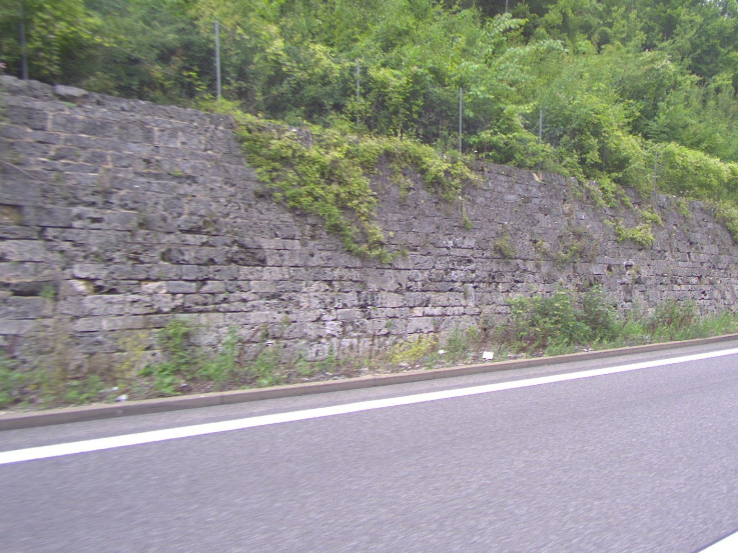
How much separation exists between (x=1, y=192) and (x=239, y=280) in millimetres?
2902

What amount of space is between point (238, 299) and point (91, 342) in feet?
5.94

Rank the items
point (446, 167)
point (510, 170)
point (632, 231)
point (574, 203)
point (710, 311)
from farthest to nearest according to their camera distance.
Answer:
point (710, 311), point (632, 231), point (574, 203), point (510, 170), point (446, 167)

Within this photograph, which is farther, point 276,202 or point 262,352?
point 276,202

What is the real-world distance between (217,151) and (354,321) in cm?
327

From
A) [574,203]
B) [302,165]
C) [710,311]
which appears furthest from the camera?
[710,311]

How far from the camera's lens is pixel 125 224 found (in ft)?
21.5

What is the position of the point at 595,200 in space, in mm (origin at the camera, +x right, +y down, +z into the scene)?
(5713, -1840, 11446)

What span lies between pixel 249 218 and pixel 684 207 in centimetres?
1300

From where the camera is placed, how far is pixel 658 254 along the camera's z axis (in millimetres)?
12342

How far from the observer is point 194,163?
7.12 meters

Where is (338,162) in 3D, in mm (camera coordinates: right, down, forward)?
(-504, -1880, 8146)

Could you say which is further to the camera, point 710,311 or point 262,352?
point 710,311

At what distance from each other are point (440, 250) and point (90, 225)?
546 cm

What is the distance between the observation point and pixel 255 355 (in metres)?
6.76

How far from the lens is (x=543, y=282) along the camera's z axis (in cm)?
995

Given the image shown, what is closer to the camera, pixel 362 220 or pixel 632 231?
pixel 362 220

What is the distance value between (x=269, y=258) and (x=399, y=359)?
2.48 meters

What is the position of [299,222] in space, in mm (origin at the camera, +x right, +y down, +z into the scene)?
(-1106, -822, 7682)

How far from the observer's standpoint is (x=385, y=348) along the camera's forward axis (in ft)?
25.4

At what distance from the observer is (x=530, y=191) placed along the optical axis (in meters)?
10.4

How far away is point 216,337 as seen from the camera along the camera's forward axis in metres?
6.66

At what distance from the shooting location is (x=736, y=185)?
54.7 feet
